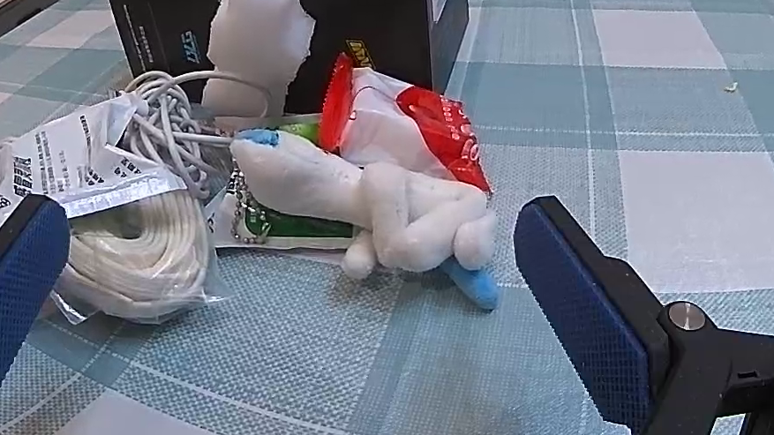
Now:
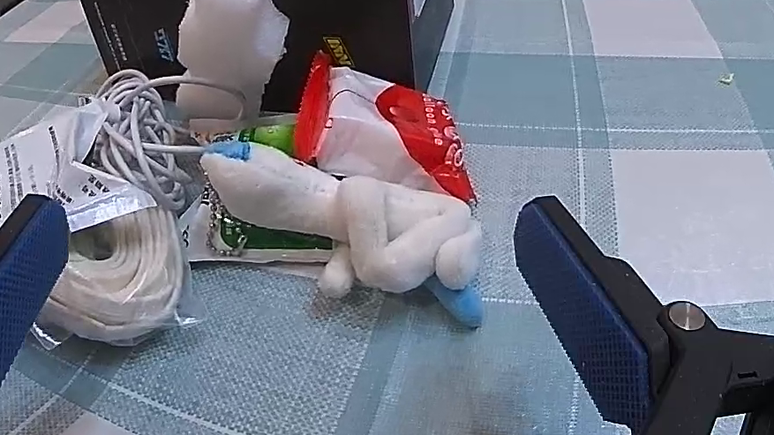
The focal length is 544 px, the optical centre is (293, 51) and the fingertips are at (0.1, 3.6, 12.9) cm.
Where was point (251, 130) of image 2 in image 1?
[276, 126]
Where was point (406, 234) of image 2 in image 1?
[427, 216]
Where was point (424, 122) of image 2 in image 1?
[441, 119]
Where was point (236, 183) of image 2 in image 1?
[265, 168]
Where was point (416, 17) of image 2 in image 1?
[434, 22]
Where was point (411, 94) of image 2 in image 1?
[429, 95]
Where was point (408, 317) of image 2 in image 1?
[425, 299]
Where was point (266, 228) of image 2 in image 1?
[290, 214]
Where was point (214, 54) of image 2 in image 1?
[243, 50]
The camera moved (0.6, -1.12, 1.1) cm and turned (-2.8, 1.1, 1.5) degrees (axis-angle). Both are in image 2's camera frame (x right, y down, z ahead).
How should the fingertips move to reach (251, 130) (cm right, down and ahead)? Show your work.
Match in image 1: (276, 126)
Lens distortion: small
With the camera's turn undone = (276, 126) rotated by (2.8, -1.1, -1.5) degrees = (267, 100)
Shift in y = 100 − 130 = -30 px
Pixels from centre = 100 − 51 = 49 px
Depth = (focal length × move down − pixels from centre × move ahead) / shift = (544 × (-1.12) − 49 × 1.1) / (-30) = (-609.28 − 53.9) / (-30) = -663.18 / (-30) = 22.1 cm
Right of the camera = (x − centre x) × depth / focal length = (251 − 293) × 22.1 / 544 = -1.7 cm
Down from the camera = (y − centre y) × depth / focal length = (130 − 51) × 22.1 / 544 = 3.2 cm
Offset = (right, down, depth) − fingertips = (-1.7, 3.2, 22.1) − (0.1, 3.6, 12.9) = (-1.8, -0.4, 9.2) cm
Would closing now pinch that exact spot? no
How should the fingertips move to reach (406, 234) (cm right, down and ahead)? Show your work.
Match in image 1: (427, 216)
Lens distortion: small
With the camera's turn undone = (427, 216) rotated by (2.8, -1.1, -1.5) degrees = (418, 183)
Shift in y = 183 − 234 = -51 px
Pixels from centre = 183 − 51 = 132 px
Depth = (focal length × move down − pixels from centre × move ahead) / shift = (544 × (-1.12) − 132 × 1.1) / (-51) = (-609.28 − 145.2) / (-51) = -754.48 / (-51) = 14.8 cm
Right of the camera ≈ 3.3 cm
Down from the camera ≈ 5.3 cm
Offset = (right, down, depth) − fingertips = (3.3, 5.3, 14.8) − (0.1, 3.6, 12.9) = (3.2, 1.7, 1.9) cm
Would closing now pinch that exact spot? no
